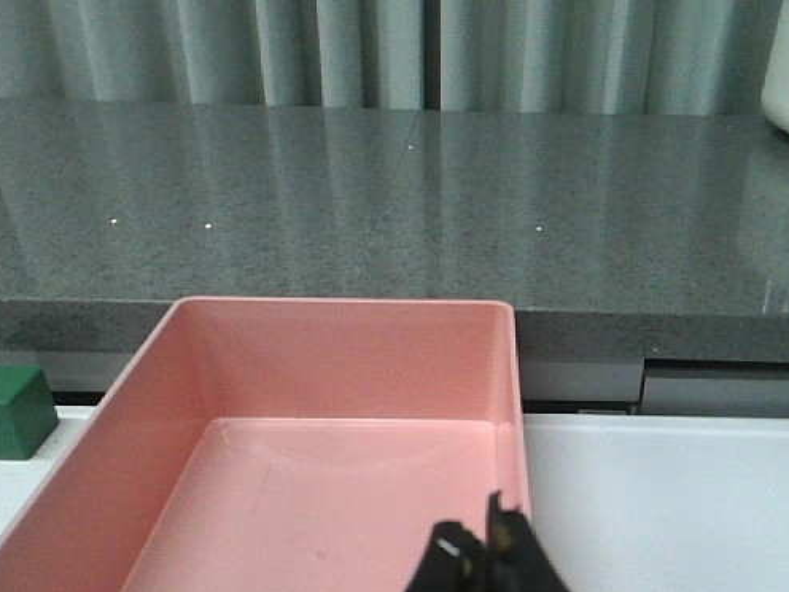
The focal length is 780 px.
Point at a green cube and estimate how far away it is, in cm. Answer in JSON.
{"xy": [11, 417], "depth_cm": 54.6}
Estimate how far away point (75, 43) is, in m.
1.130
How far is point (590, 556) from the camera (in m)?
0.488
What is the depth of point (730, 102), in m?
1.144
